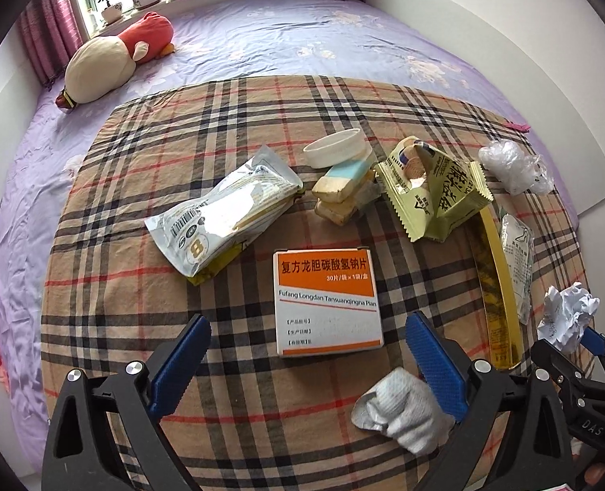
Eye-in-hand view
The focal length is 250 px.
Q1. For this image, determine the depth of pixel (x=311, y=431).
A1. 9.9 cm

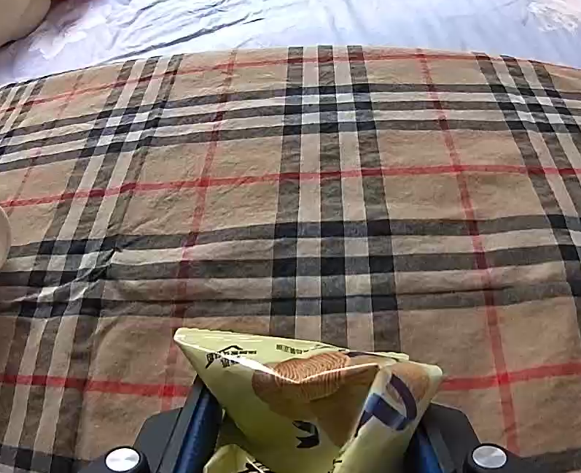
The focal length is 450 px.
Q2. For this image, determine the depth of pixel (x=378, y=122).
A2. 19.0 cm

